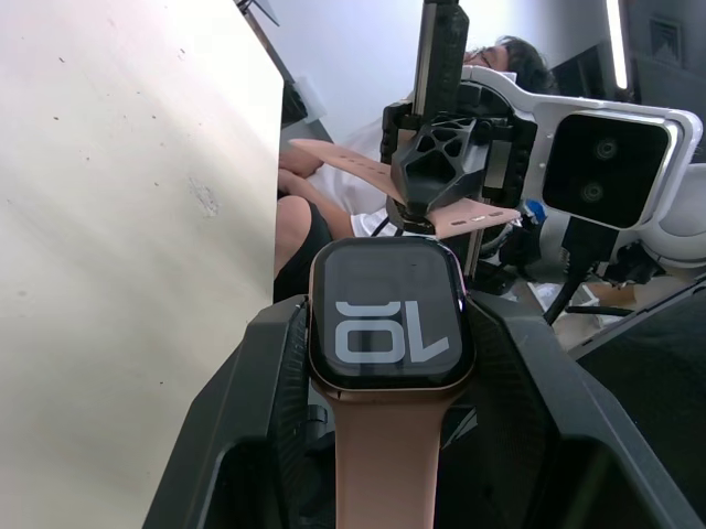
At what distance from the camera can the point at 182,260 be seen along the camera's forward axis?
0.652 ft

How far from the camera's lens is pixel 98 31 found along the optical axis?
22.4 centimetres

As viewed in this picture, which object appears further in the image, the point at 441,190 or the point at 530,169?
the point at 530,169

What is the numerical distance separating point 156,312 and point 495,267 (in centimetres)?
22.5

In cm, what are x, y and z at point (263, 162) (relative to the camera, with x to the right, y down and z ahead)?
(-7.2, -8.1, 34.5)

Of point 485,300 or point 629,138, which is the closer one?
point 485,300

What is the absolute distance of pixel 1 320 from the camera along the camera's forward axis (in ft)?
0.387

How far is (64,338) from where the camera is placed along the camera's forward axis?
131 millimetres

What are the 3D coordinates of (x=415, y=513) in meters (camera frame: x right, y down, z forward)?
(0.014, 0.056, 0.096)

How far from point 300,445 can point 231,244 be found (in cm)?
18.3

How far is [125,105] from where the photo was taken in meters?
0.215

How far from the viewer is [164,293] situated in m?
0.178

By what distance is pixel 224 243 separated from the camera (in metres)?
0.239

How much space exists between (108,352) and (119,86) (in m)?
0.148

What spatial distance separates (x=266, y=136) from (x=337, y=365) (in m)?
0.330

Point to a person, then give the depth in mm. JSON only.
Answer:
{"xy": [503, 62], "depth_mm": 936}

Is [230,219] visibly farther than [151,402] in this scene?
Yes

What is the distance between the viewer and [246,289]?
0.236 metres
